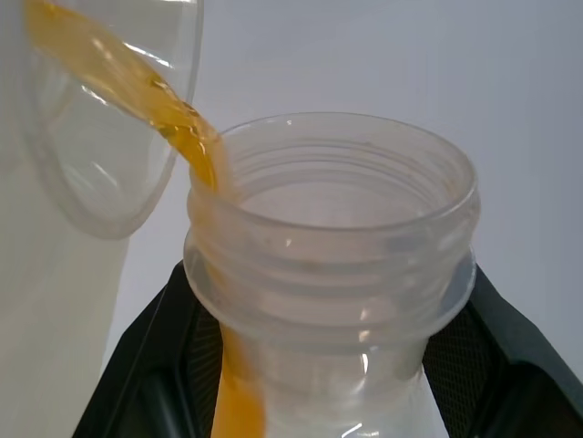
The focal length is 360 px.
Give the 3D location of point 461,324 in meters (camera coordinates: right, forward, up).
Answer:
(0.033, 0.067, -0.020)

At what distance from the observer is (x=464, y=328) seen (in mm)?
66

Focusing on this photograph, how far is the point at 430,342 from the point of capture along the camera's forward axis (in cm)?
7.4

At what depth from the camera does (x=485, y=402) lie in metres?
0.063

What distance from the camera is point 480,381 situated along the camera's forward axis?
6.4 centimetres

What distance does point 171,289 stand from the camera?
69 millimetres

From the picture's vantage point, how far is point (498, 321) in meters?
0.064

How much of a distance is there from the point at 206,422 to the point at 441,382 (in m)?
0.049

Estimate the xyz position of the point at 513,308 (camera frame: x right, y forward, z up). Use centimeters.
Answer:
(4.3, 6.6, -1.7)

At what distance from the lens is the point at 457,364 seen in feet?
0.226

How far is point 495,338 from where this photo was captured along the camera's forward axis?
6.2 centimetres

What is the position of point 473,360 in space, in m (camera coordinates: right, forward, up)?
(0.035, 0.066, -0.027)

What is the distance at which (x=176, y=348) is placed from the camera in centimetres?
6.2
